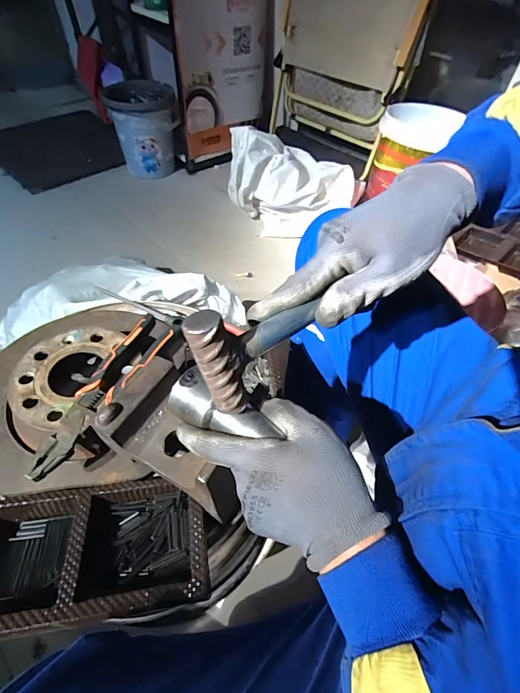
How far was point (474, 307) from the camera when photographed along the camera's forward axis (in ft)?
2.376

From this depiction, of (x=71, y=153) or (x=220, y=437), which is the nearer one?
(x=220, y=437)

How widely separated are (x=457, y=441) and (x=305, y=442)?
96 millimetres

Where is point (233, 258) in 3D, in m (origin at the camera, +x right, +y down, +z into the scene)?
(-0.087, -0.287, 1.191)

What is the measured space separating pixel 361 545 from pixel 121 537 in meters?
0.240

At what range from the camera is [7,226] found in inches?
46.17

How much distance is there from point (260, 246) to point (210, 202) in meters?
0.351

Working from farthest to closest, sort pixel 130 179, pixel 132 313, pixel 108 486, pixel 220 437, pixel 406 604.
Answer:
1. pixel 130 179
2. pixel 132 313
3. pixel 108 486
4. pixel 220 437
5. pixel 406 604

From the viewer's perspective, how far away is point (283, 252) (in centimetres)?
119.2

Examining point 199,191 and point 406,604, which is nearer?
point 406,604

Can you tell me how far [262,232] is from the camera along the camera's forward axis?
4.230ft

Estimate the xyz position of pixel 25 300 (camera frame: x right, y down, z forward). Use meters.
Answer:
(-0.499, -0.097, 0.773)

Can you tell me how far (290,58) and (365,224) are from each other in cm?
139.3

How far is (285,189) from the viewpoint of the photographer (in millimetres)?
1159

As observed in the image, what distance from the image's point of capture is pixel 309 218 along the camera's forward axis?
127.1cm

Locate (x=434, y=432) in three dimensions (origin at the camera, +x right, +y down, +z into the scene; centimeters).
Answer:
(11.9, 5.9, 24.3)

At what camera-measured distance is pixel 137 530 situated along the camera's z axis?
349mm

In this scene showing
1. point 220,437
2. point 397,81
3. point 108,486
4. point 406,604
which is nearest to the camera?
point 406,604

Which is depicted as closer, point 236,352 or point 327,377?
point 236,352

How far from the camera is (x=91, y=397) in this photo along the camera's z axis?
383 millimetres

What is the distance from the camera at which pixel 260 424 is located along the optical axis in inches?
10.56

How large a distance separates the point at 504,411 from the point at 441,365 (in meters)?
0.158

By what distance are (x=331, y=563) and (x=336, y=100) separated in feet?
4.962
